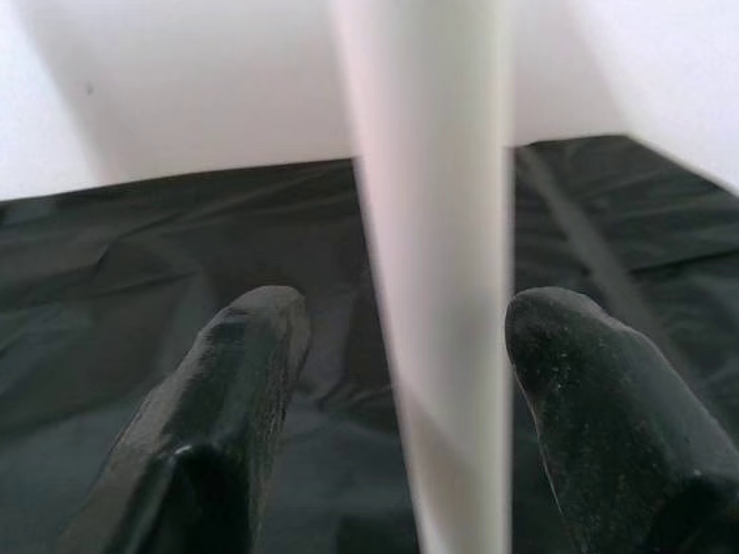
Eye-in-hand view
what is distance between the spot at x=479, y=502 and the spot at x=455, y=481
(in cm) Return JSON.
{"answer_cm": 0.8}
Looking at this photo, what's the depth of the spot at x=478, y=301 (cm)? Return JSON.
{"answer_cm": 10.4}
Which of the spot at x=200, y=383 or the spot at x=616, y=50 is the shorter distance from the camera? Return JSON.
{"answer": "spot at x=200, y=383"}
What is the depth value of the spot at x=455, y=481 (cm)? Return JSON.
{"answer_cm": 11.6}
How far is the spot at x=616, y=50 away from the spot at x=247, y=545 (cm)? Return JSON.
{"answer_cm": 60.3}
